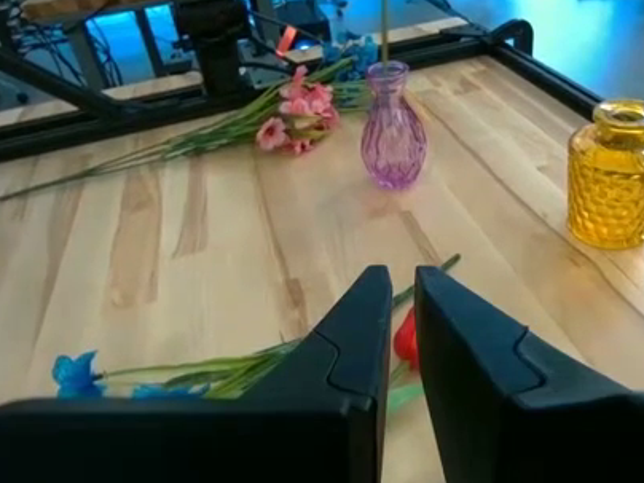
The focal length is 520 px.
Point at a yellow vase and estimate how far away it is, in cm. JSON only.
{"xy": [622, 163], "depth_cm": 34.9}
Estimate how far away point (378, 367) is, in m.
0.066
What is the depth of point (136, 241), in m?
0.468
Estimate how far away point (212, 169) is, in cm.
55.9
